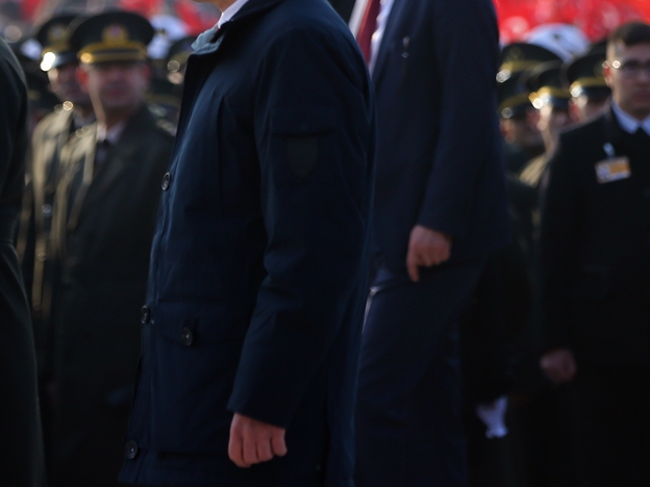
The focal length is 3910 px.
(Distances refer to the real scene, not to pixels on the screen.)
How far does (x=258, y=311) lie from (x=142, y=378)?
546 mm

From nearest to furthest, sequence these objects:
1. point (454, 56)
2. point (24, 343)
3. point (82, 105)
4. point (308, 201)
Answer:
point (308, 201) < point (24, 343) < point (454, 56) < point (82, 105)

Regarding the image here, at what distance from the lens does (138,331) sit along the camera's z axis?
15.8m

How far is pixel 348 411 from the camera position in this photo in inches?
309

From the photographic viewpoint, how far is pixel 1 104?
9072 mm

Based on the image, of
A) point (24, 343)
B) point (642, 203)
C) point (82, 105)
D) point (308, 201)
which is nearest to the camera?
point (308, 201)

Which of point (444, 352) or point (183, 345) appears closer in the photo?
point (183, 345)

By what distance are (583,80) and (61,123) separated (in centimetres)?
260

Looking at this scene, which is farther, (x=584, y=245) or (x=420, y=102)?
(x=584, y=245)

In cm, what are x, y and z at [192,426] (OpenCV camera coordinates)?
(-25, 35, 750)

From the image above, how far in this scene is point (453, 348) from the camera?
1137 cm

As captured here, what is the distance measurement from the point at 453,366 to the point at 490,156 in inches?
25.0

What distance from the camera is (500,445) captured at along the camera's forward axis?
15455 mm

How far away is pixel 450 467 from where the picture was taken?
11.3 meters

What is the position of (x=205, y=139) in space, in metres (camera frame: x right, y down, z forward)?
(-0.23, -0.20, 7.65)

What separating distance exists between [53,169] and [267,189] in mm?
9817

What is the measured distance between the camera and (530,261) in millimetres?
17236

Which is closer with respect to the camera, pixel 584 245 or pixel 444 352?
pixel 444 352

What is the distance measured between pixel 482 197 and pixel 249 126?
11.8 ft

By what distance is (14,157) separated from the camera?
9332 millimetres

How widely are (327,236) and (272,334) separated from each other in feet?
0.78

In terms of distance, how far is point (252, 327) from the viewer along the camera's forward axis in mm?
7353

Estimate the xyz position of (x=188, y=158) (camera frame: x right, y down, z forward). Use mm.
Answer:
(-269, -167, 7699)
